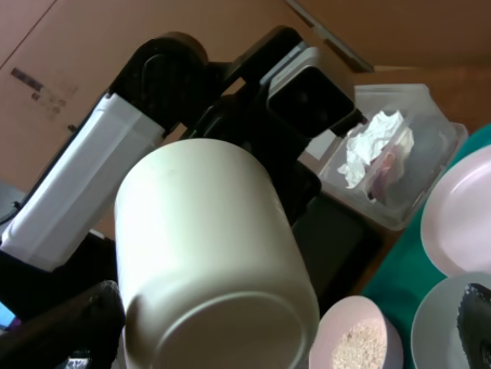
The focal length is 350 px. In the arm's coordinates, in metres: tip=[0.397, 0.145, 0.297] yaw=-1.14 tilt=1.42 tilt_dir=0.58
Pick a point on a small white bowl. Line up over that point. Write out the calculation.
Small white bowl: at (353, 309)
Going straight down, the gripper lands: below the picture
Error right in the picture ≈ -0.170 m
Error up in the picture ≈ 0.197 m
Picture right, in the arm's axes = (cos(yaw), sin(yaw)) = (cos(-1.14), sin(-1.14)) = (0.418, -0.909)
Picture up, in the arm's axes = (-sin(yaw), cos(yaw)) = (0.909, 0.418)
Move = error right * picture right + error up * picture up = -0.170 * (0.418, -0.909) + 0.197 * (0.909, 0.418) = (0.108, 0.237) m
Target = tip + move = (0.397, 0.145) + (0.108, 0.237) = (0.505, 0.382) m
Distance to move = sqrt(0.108^2 + 0.237^2) = 0.260 m
Already lined up (within 0.02 m)? 0.260 >= 0.02, so no
